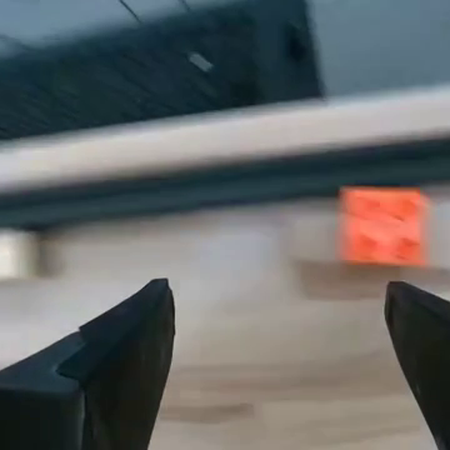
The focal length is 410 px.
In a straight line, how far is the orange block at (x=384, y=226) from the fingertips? ~88 mm
